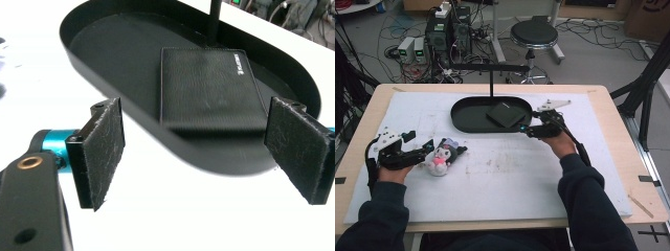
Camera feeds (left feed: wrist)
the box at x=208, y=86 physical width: 3.7 inches
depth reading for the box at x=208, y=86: 8.6 inches
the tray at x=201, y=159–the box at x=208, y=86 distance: 3.2 inches
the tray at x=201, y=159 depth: 6.7 inches
